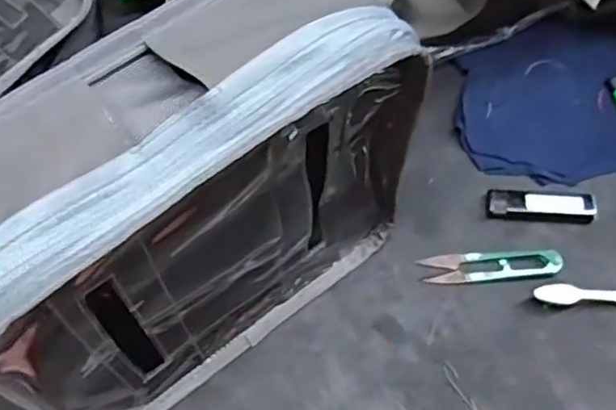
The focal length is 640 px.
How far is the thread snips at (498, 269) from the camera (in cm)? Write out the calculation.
Opposite edges: (421, 266), (563, 260)
Physical size ≈ 10.6 cm
Apparent size = sqrt((563 - 421)^2 + (266 - 260)^2) = 142 px
Depth = focal length * physical size / apparent size = 640 * 10.6 / 142 = 47.8 cm
